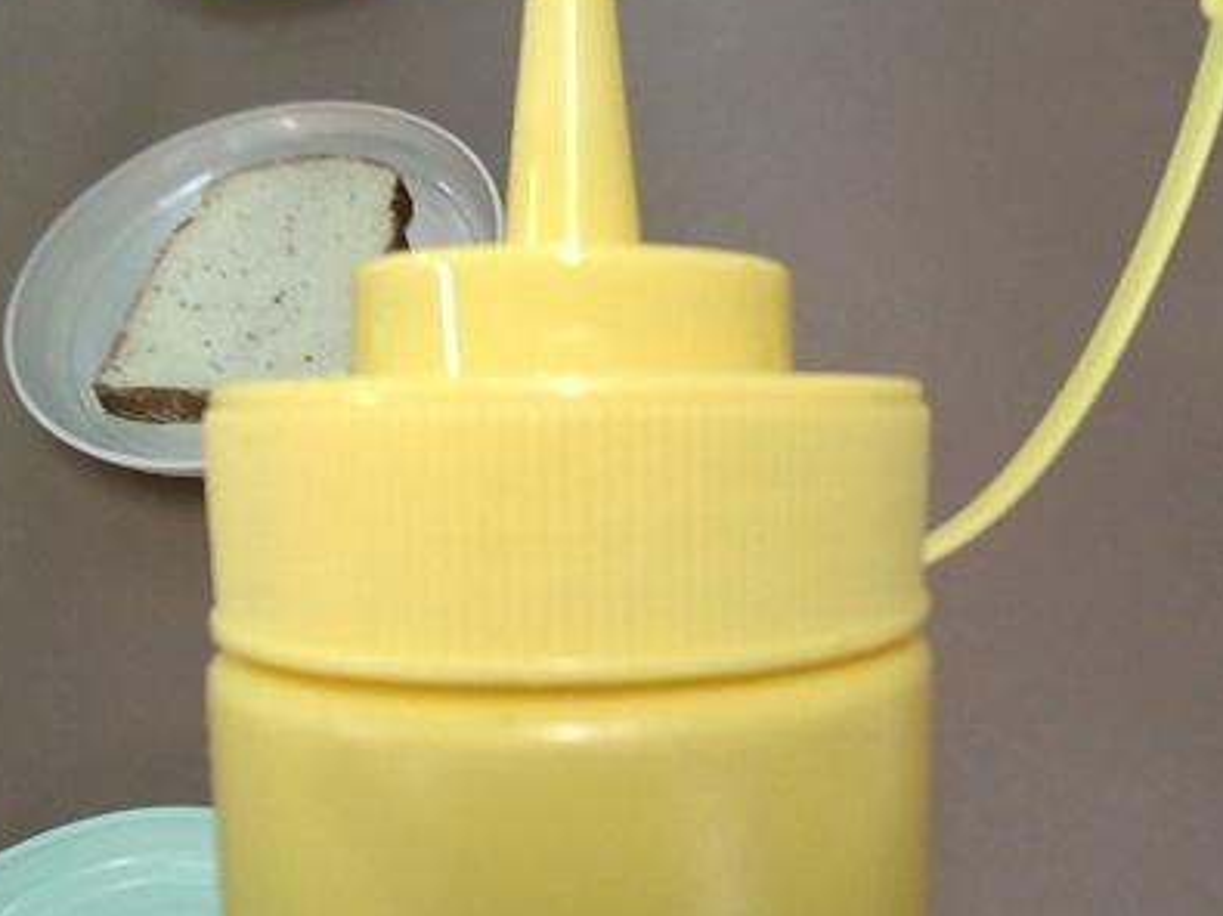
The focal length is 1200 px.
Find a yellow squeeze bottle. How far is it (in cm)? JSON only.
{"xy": [568, 682], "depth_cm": 8.0}
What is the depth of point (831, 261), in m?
0.474
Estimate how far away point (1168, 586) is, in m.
0.383
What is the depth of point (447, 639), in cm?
7.9
